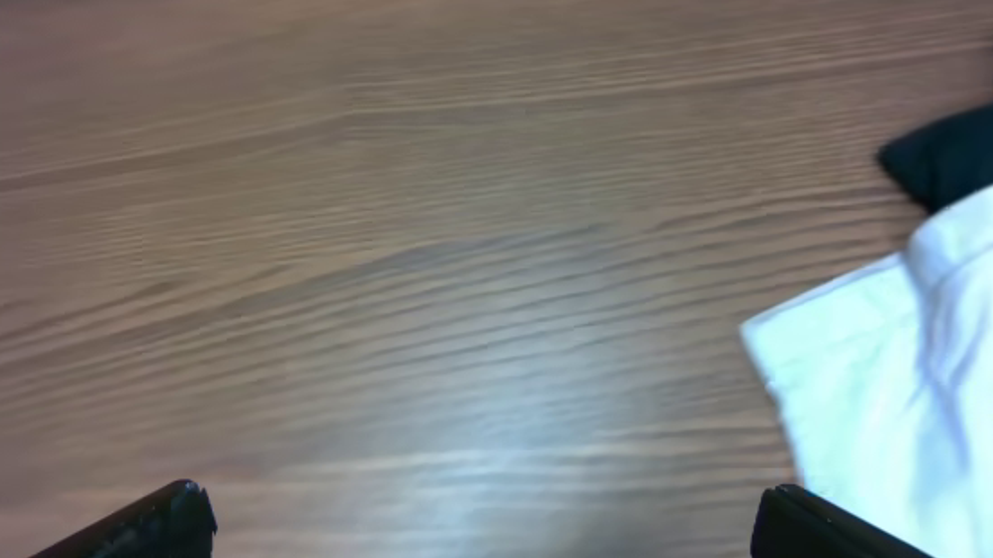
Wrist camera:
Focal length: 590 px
The way the pale beige shorts @ (938, 393) must go, vertically in the frame, to land at the dark garment @ (966, 150) is up.
On the horizontal axis of the image, the pale beige shorts @ (938, 393) is positioned relative to the gripper on the right.
The correct sideways move for the gripper to line up with the dark garment @ (966, 150) is to the right.
